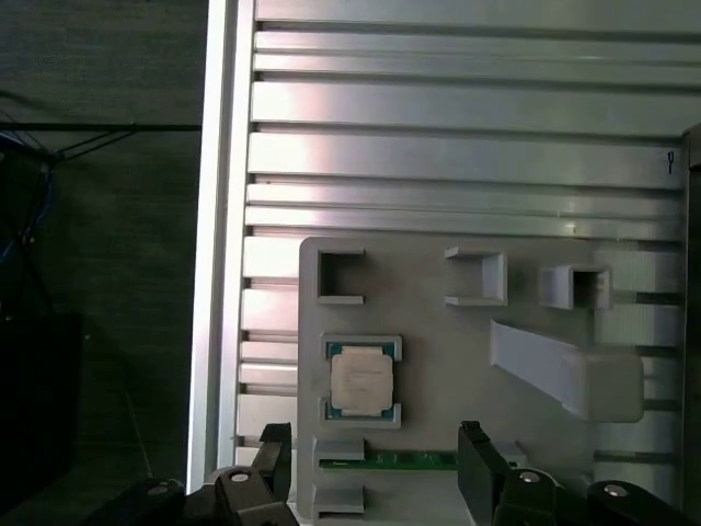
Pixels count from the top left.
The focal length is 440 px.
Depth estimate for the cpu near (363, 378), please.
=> 30.4 centimetres
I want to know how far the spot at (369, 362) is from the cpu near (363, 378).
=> 1.2 centimetres
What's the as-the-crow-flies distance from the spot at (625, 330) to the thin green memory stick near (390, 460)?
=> 20.1 centimetres
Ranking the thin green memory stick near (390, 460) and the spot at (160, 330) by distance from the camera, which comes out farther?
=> The spot at (160, 330)
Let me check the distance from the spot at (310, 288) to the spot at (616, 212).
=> 23.8 centimetres
